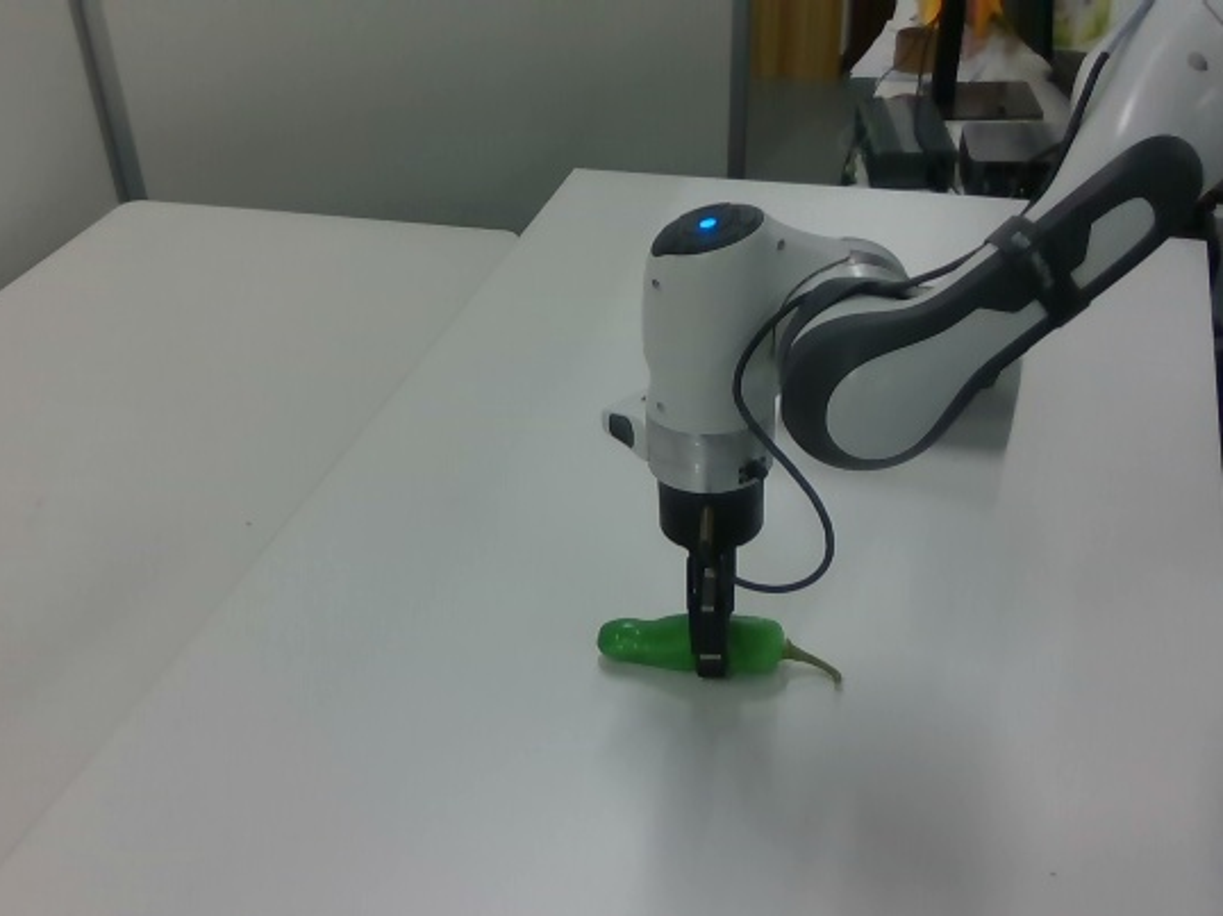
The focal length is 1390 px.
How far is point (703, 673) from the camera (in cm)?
105.2
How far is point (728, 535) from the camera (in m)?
0.969
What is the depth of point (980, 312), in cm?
78.2
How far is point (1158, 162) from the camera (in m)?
0.753
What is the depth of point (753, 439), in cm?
92.2
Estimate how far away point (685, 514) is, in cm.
96.6
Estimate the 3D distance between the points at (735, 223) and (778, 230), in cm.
2.9
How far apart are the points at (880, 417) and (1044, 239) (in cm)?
12.9
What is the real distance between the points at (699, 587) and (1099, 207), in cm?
36.7
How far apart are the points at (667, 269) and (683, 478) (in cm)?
14.9
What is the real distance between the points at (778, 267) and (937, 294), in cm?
11.0
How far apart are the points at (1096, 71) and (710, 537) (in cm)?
37.3
